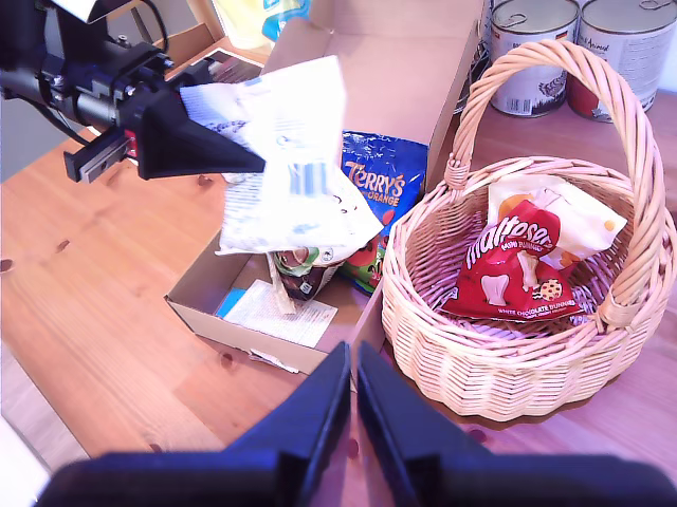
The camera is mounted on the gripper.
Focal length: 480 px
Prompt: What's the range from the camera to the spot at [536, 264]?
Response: 42 centimeters

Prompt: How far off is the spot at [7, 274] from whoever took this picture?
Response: 64 centimeters

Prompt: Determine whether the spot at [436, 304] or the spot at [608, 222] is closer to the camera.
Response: the spot at [608, 222]

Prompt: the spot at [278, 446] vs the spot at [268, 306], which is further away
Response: the spot at [268, 306]

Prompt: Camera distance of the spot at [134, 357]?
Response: 51 centimeters

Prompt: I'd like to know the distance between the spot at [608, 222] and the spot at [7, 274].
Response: 70 centimeters

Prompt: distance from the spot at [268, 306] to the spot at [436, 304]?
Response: 18 centimeters

